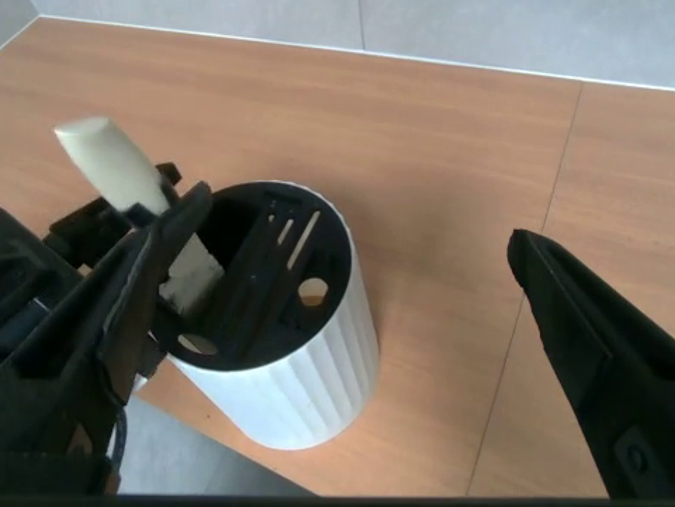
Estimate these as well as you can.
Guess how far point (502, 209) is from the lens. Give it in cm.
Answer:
~55.7 cm
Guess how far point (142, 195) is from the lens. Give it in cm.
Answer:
~25.5 cm
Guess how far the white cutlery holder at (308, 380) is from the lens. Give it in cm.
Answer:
~31.1 cm
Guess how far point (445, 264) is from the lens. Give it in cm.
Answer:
~52.3 cm
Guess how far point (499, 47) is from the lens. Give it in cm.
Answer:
~64.0 cm
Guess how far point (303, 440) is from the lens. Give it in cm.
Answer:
~40.0 cm
